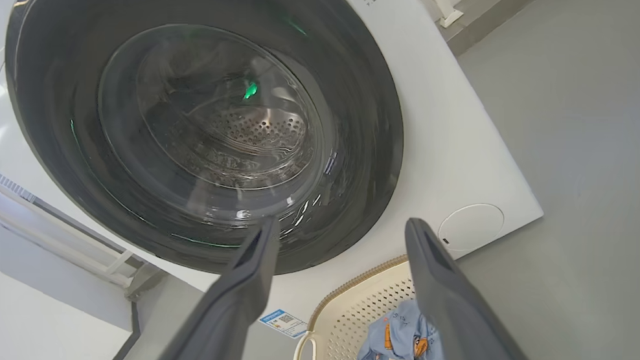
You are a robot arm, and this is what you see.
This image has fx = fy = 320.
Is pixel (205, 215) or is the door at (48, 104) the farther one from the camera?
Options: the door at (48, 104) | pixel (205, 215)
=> pixel (205, 215)
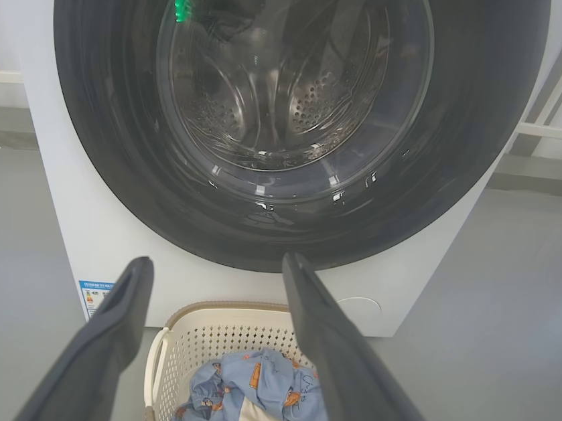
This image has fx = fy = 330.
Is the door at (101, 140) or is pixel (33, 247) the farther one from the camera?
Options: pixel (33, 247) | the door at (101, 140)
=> pixel (33, 247)
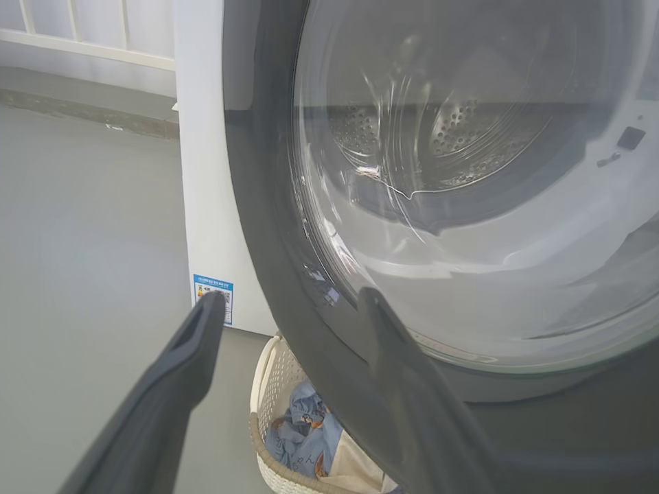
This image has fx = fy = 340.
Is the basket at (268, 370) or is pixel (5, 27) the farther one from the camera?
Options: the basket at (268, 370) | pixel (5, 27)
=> pixel (5, 27)
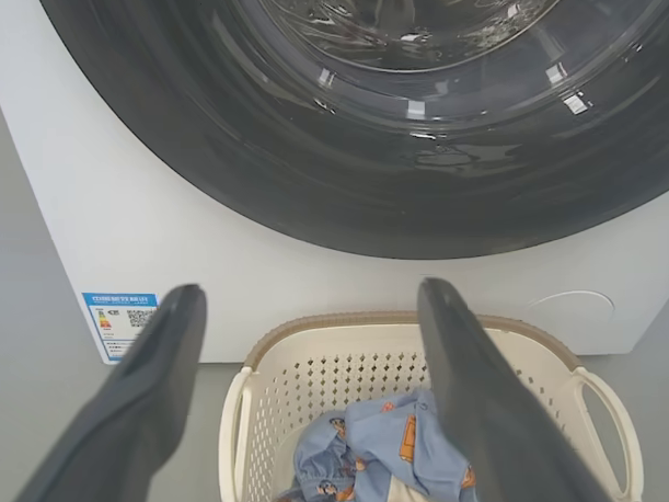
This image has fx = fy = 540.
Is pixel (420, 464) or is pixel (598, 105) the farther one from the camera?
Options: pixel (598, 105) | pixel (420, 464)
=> pixel (420, 464)
